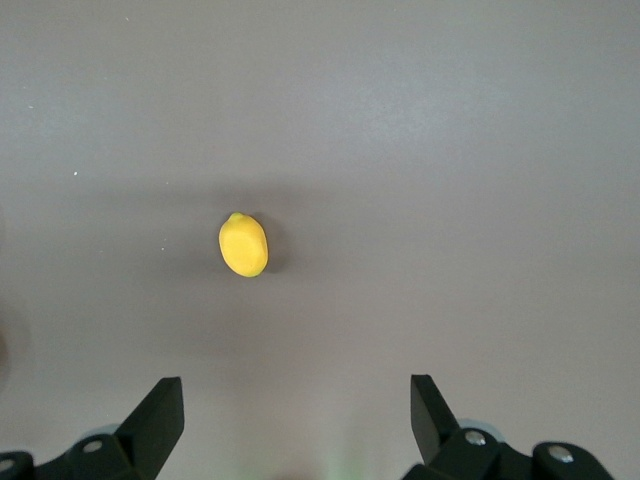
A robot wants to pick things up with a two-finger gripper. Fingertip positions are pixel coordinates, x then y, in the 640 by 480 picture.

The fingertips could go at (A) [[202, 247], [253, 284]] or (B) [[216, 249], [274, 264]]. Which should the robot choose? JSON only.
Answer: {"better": "B", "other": "slips"}

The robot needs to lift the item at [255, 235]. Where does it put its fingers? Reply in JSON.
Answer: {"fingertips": [[218, 247], [274, 237]]}

